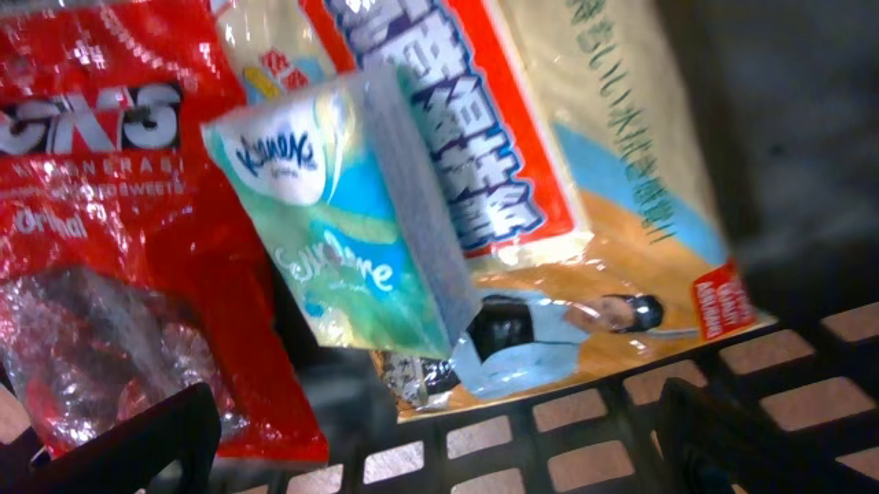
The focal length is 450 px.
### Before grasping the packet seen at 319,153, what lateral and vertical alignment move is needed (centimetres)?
left 3 cm / up 5 cm

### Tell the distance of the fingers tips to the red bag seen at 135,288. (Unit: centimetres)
11 cm

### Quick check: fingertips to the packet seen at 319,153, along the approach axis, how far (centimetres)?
3 cm

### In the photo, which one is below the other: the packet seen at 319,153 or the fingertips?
the fingertips

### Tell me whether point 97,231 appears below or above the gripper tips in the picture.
above

